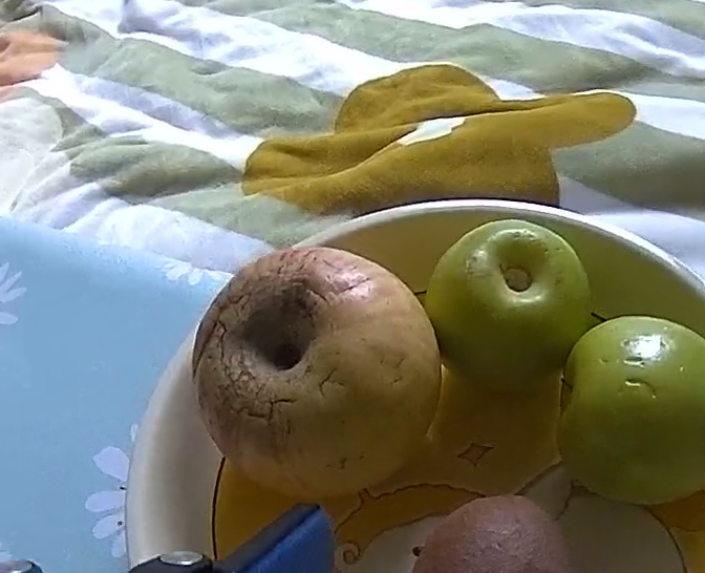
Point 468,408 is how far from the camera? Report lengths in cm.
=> approximately 25.0 centimetres
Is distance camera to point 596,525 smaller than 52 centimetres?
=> yes
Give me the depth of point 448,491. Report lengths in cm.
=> approximately 23.4 centimetres
